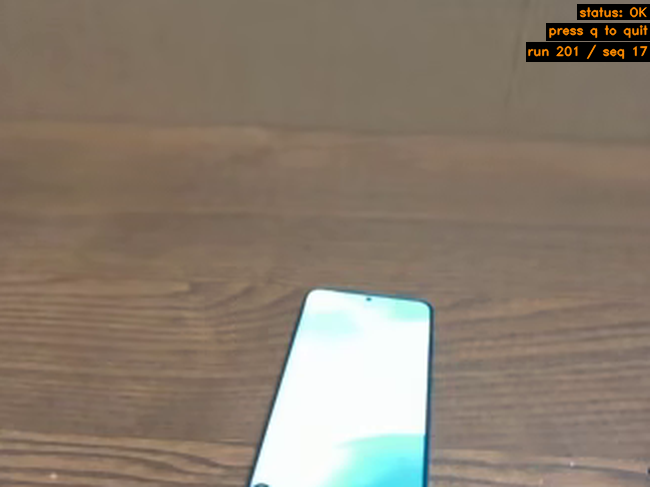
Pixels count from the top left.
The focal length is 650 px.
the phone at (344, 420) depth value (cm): 30.6
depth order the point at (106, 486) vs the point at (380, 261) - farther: point at (380, 261)
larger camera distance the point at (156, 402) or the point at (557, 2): point at (557, 2)
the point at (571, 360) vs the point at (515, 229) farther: point at (515, 229)
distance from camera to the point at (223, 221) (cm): 46.8
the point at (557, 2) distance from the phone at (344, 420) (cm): 42.5
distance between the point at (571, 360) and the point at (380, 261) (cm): 13.2
